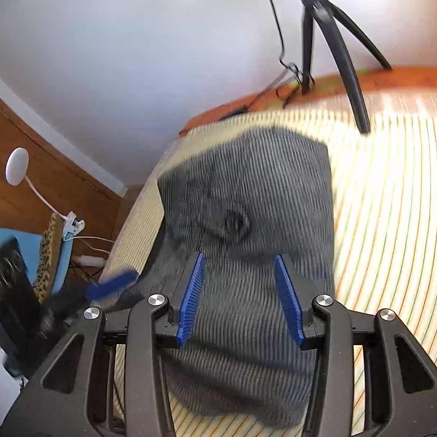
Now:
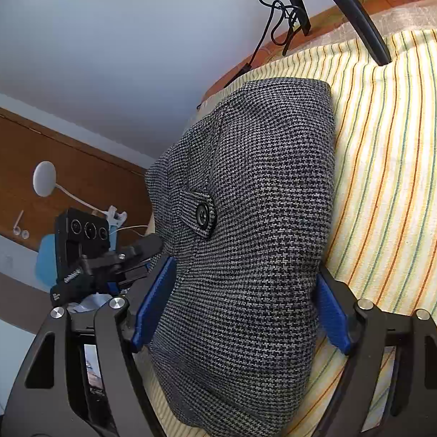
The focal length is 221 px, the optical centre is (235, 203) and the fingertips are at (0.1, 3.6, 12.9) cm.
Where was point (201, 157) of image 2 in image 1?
[225, 175]
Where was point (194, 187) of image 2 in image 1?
[219, 198]
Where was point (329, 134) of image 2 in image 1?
[328, 183]
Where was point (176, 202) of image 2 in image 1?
[196, 209]
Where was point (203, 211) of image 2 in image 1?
[234, 220]
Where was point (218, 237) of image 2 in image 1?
[248, 245]
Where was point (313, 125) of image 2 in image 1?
[324, 174]
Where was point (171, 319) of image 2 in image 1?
[199, 316]
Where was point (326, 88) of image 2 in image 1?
[326, 148]
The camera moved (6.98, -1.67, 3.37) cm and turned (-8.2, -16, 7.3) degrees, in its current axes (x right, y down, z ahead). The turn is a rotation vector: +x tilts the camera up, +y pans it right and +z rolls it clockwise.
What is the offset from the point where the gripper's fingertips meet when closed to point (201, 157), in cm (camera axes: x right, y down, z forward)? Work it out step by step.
In image 1: (225, 175)
Lens distortion: small
Without the rotation = (225, 175) rotated by (8.2, 16, -7.3) degrees = (282, 138)
Disparity in x = 282 - 201 = 81 px
Pixels from centre = 282 - 235 = 47 px
Depth = (focal length * move right - pixels from centre * move ahead) / disparity = (221 * 6.98 - 47 * 3.37) / 81 = (1542.58 - 158.39) / 81 = 1384.19 / 81 = 17.1 cm
Right of the camera ≈ -2.7 cm
Down from the camera ≈ -3.7 cm
From the fingertips = (right, down, depth) - fingertips = (-2.7, -3.7, 17.1) - (0.1, 3.6, 12.9) = (-2.8, -7.3, 4.2) cm
Is that point where the fingertips would close? no
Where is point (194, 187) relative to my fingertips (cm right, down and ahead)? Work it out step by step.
In image 1: (219, 198)
Lens distortion: small
Without the rotation = (219, 198) rotated by (8.2, 16, -7.3) degrees = (279, 164)
Disparity in x = 279 - 194 = 85 px
Pixels from centre = 279 - 235 = 44 px
Depth = (focal length * move right - pixels from centre * move ahead) / disparity = (221 * 6.98 - 44 * 3.37) / 85 = (1542.58 - 148.28) / 85 = 1394.3 / 85 = 16.4 cm
Right of the camera = (x - centre x) * depth / focal length = (194 - 235) * 16.4 / 221 = -3.0 cm
Down from the camera = (y - centre y) * depth / focal length = (187 - 203) * 16.4 / 221 = -1.2 cm
From the fingertips = (right, down, depth) - fingertips = (-3.0, -1.2, 16.4) - (0.1, 3.6, 12.9) = (-3.1, -4.8, 3.5) cm
Is that point where the fingertips would close? no
